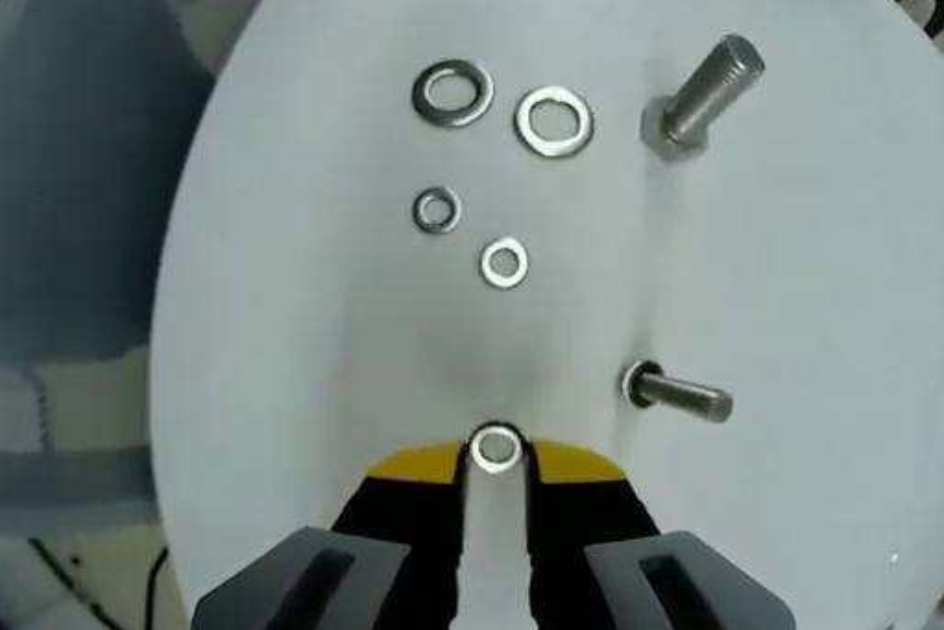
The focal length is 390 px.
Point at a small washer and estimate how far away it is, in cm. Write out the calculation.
Location: (505, 244)
Opposite edges: (504, 239), (504, 289)
Size in pixels = 289 - 239 = 50 px
Physical size: about 1.9 cm
Distance from the camera = focal length * physical size / size in pixels = 390 * 1.9 / 50 = 14.8 cm
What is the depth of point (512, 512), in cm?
13.7
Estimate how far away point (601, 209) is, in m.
0.153
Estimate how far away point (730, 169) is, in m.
0.157
